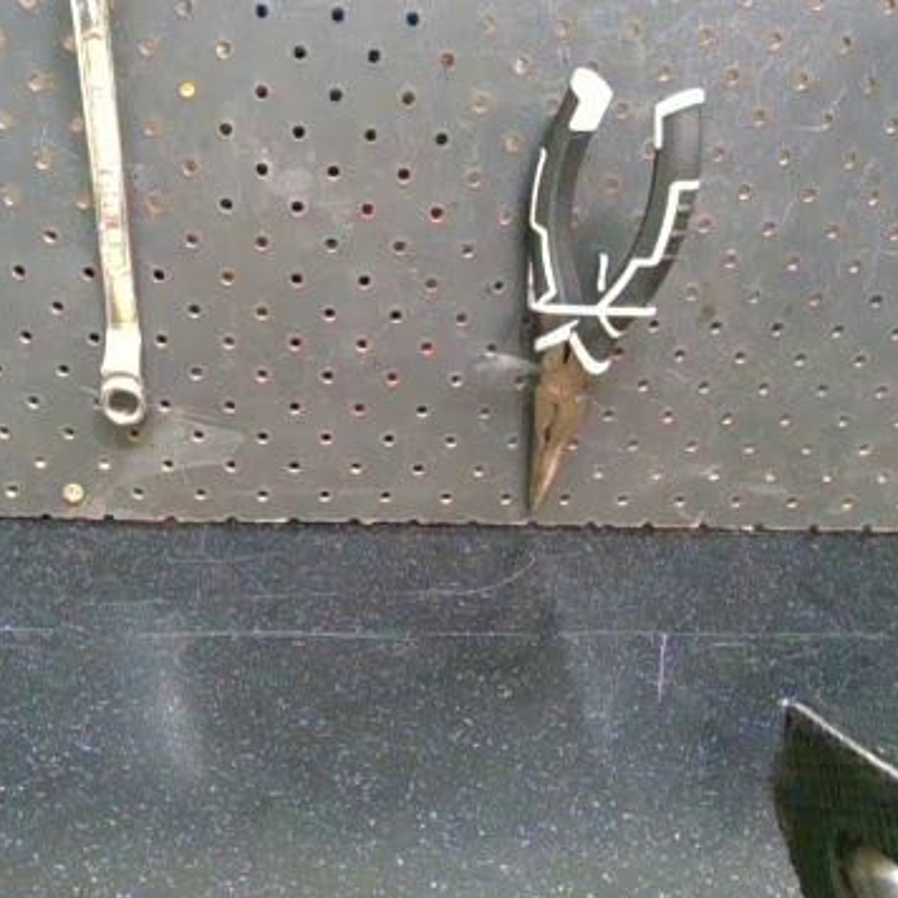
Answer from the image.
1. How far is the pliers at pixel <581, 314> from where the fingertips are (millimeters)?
220
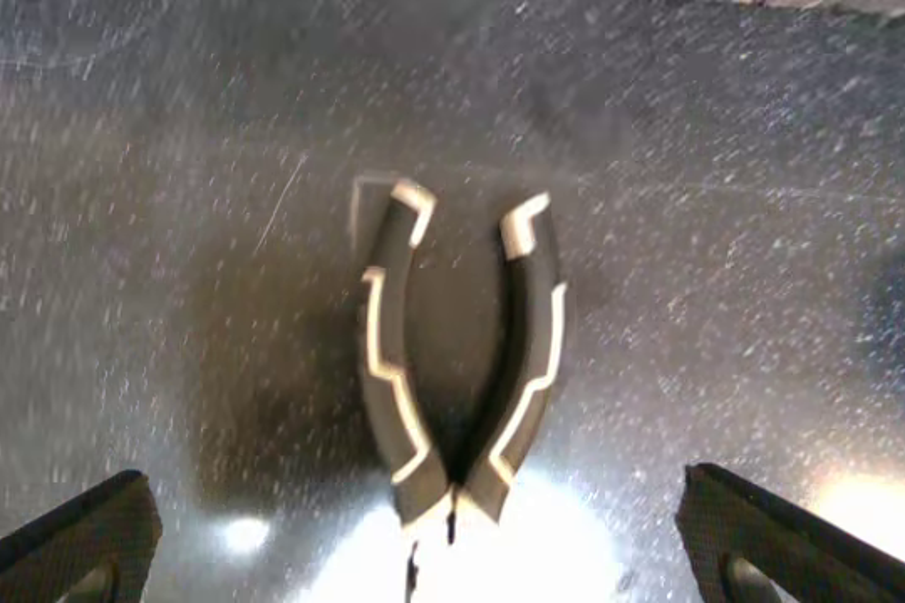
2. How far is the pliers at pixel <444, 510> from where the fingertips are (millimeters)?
55
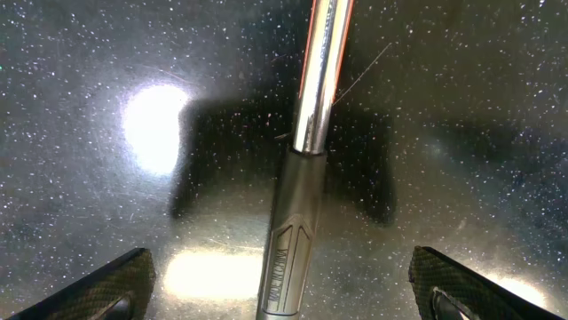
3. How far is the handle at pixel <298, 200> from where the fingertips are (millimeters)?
22
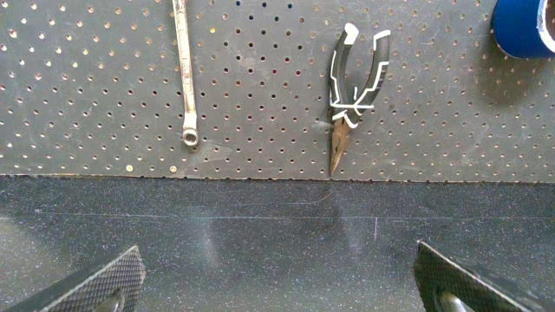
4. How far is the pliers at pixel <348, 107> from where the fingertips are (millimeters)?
220
